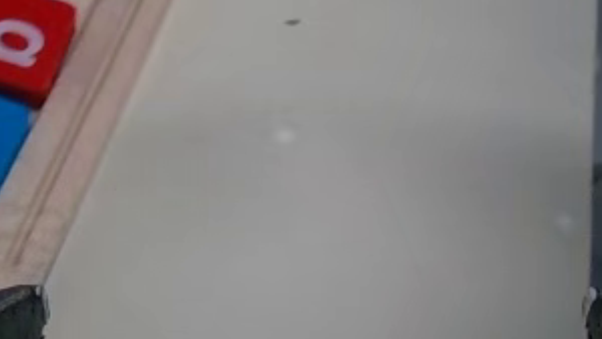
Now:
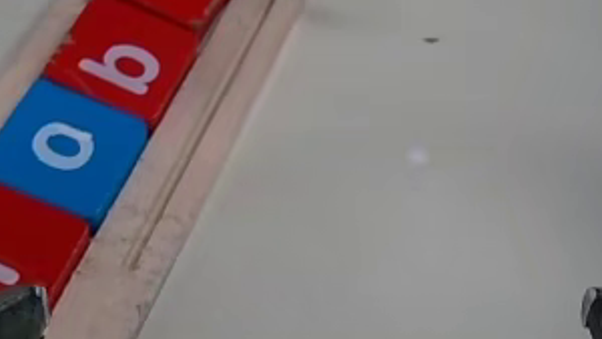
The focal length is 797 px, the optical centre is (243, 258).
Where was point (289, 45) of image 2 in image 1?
[161, 34]
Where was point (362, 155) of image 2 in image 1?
[233, 139]
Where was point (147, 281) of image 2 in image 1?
[33, 273]
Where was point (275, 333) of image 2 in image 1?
[158, 314]
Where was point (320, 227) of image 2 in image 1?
[196, 211]
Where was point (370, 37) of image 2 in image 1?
[238, 23]
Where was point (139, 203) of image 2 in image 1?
[21, 198]
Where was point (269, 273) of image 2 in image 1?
[150, 258]
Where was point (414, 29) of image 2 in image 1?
[279, 13]
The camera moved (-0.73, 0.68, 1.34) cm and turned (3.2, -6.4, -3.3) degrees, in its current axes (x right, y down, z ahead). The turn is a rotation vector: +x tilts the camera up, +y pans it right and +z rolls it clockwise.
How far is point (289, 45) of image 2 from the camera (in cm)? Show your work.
In image 1: (161, 34)
Lens distortion: small
With the camera's turn undone = (161, 34) rotated by (-3.2, 6.4, 3.3) degrees = (262, 80)
Shift in y = 80 − 45 = 35 px
Pixels from centre = 80 − 258 = -178 px
Depth = (focal length × move down − pixels from centre × move ahead) ÷ shift = (797 × 0.68 − (-178) × 1.34) ÷ 35 = (541.96 − (-238.52)) ÷ 35 = 780.48 ÷ 35 = 22.3 cm
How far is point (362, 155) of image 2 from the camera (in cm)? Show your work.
In image 1: (233, 139)
Lens distortion: small
With the camera's turn undone = (233, 139) rotated by (-3.2, 6.4, 3.3) degrees = (328, 186)
Shift in x = 328 − 362 = -34 px
Pixels from centre = 328 − 243 = 85 px
Depth = (focal length × move right − pixels from centre × move ahead) ÷ shift = (797 × (-0.73) − 85 × 1.34) ÷ (-34) = (-581.81 − 113.9) ÷ (-34) = -695.71 ÷ (-34) = 20.5 cm
